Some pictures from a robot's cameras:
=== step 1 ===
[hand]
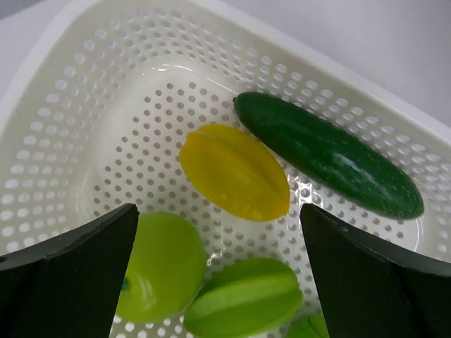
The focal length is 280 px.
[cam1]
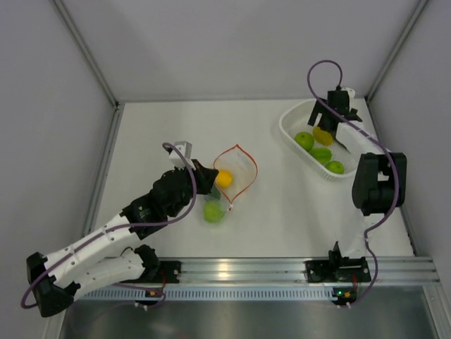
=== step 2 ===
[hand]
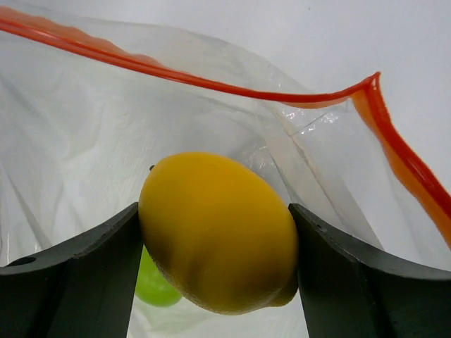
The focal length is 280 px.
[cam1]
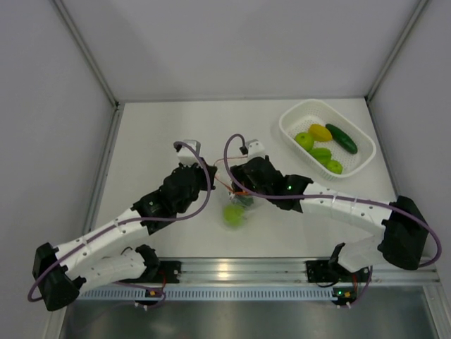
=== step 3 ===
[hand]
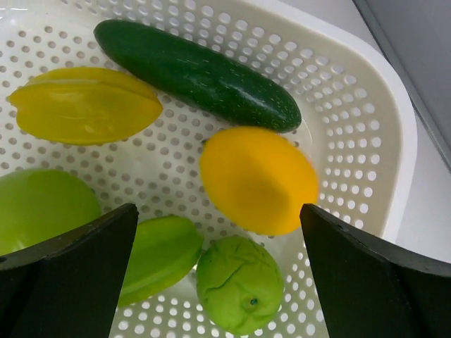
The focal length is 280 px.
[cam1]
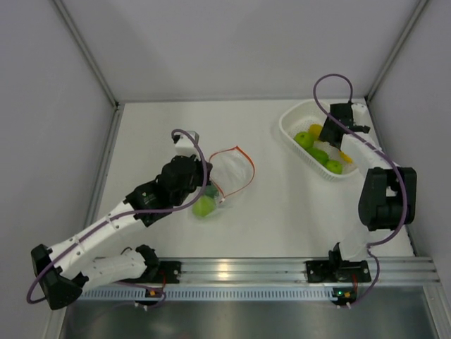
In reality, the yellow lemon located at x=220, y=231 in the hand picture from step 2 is 6.6 cm wide.
